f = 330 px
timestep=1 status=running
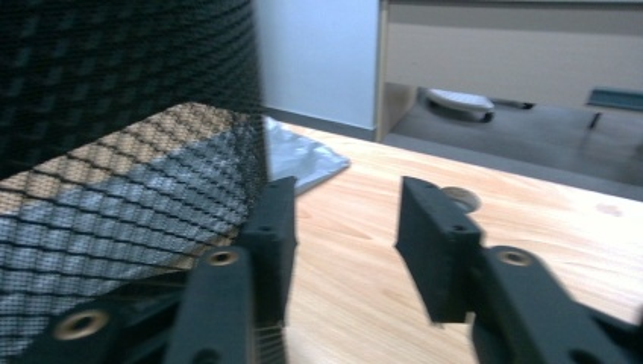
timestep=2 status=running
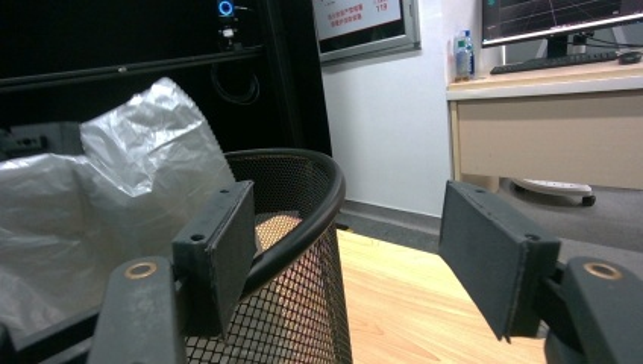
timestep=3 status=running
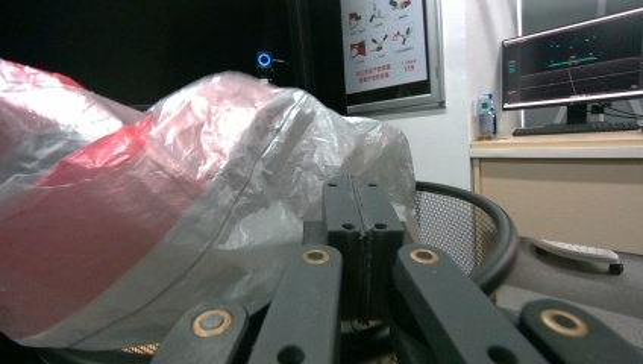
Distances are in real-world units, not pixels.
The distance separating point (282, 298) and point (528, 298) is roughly 180 cm.
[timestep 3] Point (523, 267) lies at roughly 176 cm from the camera.
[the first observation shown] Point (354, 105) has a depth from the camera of 167 cm.
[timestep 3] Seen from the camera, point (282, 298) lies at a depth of 6 cm.
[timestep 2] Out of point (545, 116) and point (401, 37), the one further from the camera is point (401, 37).
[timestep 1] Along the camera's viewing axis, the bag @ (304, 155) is 48 cm out.
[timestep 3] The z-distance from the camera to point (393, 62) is 164 cm.
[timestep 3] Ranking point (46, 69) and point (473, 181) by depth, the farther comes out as point (473, 181).
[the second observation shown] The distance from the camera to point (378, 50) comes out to 158 cm.
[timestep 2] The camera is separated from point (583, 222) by 153 cm.
